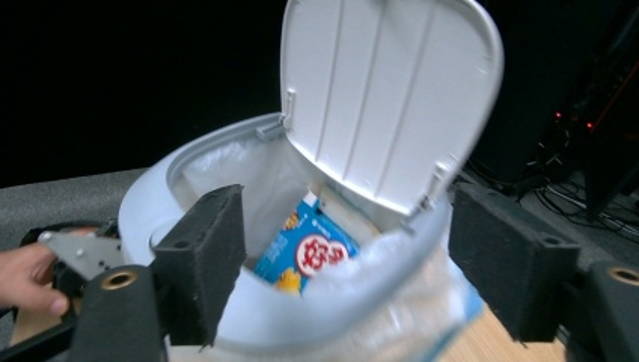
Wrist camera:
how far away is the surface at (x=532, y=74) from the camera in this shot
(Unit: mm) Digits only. 1385
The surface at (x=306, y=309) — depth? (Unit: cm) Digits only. 15.5
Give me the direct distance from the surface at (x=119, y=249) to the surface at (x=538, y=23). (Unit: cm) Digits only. 162.5
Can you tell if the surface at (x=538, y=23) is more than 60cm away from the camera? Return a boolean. true
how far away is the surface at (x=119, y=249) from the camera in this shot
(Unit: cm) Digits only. 32.9
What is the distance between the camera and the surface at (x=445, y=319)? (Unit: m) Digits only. 0.188
